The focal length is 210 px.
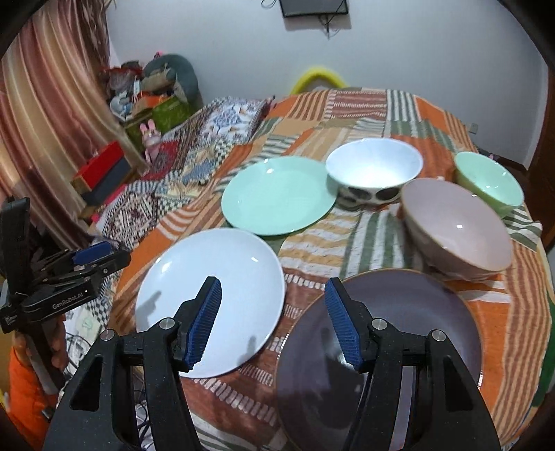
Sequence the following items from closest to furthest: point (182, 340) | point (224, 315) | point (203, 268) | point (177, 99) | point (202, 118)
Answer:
1. point (182, 340)
2. point (224, 315)
3. point (203, 268)
4. point (202, 118)
5. point (177, 99)

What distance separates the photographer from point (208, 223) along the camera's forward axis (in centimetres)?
33.6

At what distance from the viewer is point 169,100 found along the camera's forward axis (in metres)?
1.20

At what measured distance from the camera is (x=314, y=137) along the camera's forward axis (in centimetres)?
46.0

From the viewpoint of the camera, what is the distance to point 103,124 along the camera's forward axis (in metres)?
1.07

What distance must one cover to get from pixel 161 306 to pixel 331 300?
0.753 feet

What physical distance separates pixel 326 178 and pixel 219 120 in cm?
53.7

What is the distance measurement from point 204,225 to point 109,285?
1.289ft

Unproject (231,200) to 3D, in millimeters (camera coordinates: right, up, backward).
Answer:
(-66, 51, -349)

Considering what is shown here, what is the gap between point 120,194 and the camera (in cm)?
67.5

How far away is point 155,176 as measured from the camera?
77.2cm

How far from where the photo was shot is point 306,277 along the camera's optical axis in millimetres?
227

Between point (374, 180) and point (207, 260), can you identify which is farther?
point (374, 180)

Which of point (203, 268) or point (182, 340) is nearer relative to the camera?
point (182, 340)

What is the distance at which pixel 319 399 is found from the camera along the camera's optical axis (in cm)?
12.8

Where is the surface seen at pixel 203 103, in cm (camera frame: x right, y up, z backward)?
(-55.1, 103.7, -146.1)

